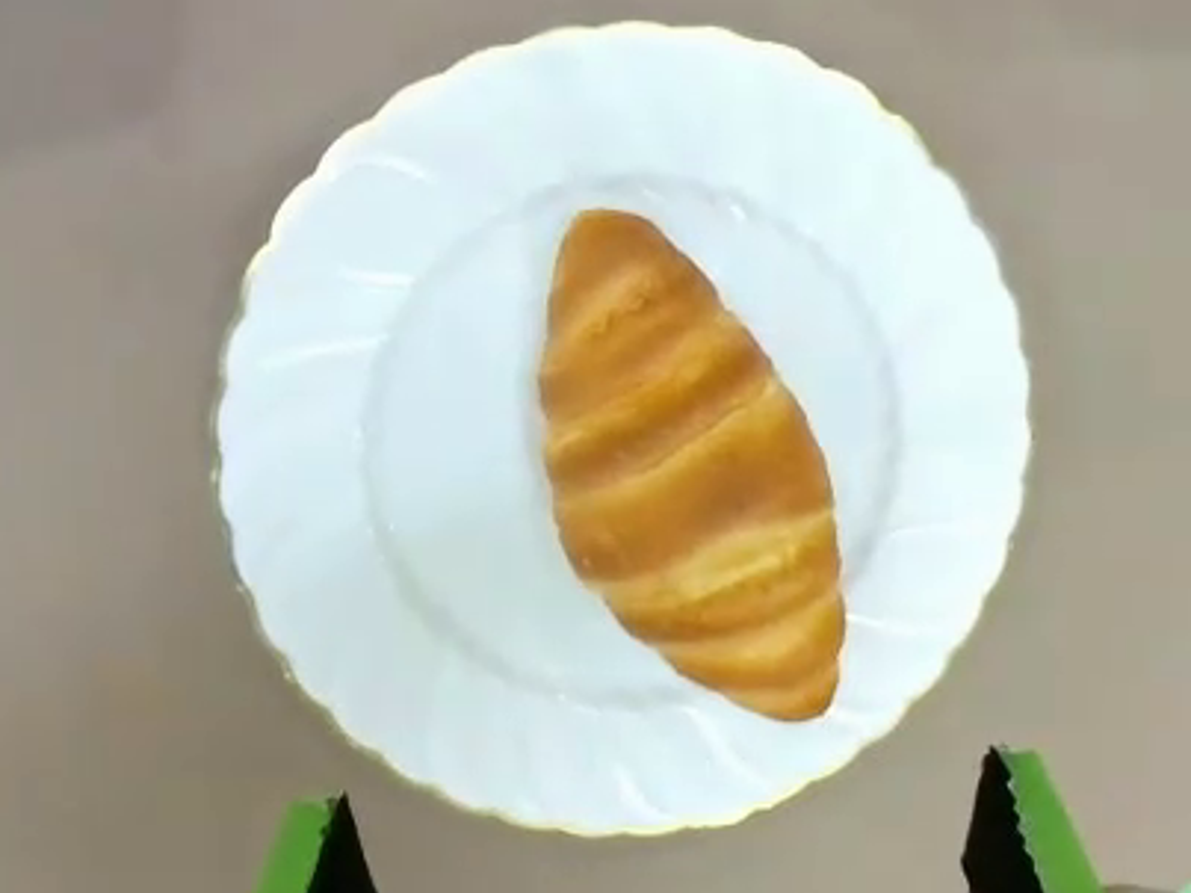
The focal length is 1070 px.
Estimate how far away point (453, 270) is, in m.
0.268
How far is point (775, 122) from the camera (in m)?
0.262
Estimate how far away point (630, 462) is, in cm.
25.5
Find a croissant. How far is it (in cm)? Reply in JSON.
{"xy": [684, 462], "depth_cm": 25.2}
